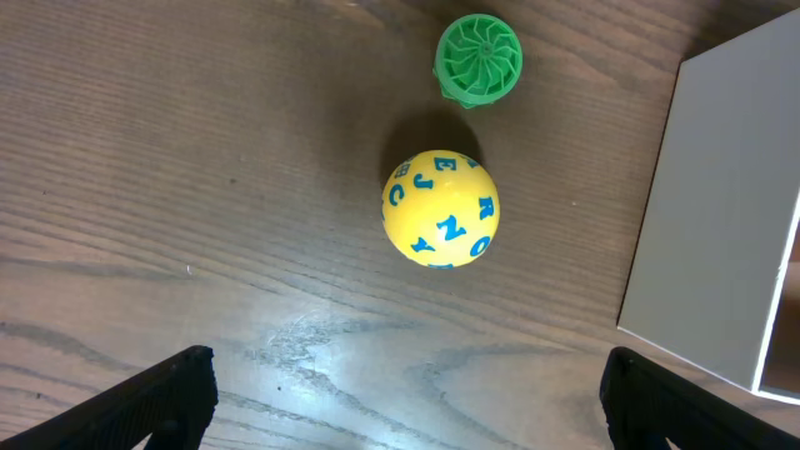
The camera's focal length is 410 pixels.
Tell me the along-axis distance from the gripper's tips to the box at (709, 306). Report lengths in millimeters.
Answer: 95 millimeters
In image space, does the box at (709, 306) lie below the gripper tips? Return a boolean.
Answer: false
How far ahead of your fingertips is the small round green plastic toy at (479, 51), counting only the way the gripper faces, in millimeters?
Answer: 186 millimeters
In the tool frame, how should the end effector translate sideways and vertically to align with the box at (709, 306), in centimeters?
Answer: right: 15.6 centimeters; down: 5.5 centimeters
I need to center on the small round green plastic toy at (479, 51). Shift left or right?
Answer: right
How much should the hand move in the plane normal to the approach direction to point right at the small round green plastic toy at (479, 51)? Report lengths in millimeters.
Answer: right: 45 millimeters; up: 59 millimeters
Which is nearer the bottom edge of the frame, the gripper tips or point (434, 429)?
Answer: point (434, 429)
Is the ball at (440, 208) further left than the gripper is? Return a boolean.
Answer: false
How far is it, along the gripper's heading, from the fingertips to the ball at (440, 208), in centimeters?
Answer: 11.2 centimeters
